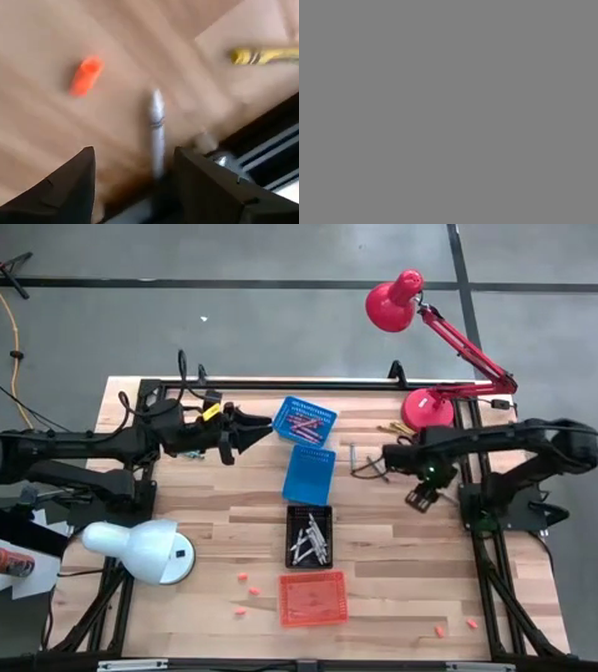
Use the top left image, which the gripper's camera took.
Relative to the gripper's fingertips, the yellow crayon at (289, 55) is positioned 9.5 cm to the right, 3.8 cm up and 5.5 cm forward.
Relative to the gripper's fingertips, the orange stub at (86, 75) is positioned 2.7 cm to the left, 2.8 cm up and 3.7 cm forward.
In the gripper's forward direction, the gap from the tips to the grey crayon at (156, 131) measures 5.8 cm.
